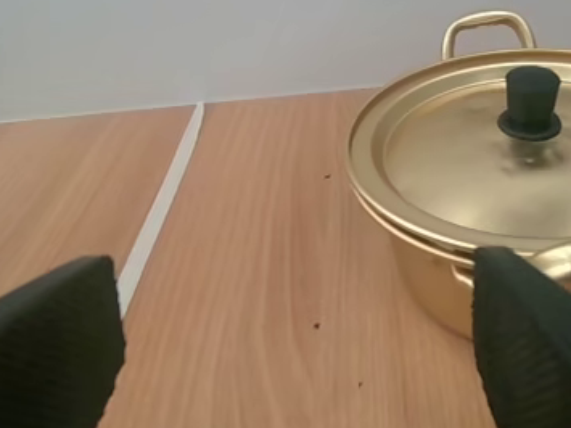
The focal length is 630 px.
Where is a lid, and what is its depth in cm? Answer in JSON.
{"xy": [531, 148], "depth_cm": 26.6}
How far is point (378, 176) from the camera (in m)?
0.272
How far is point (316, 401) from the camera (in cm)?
26.0
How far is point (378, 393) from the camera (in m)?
0.260
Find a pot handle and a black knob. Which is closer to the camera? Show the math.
Pot handle: pixel (492, 16), depth: about 35.9 cm
Black knob: pixel (531, 87), depth: about 26.5 cm
Comparison: 26.5 < 35.9
Closer to the camera: black knob
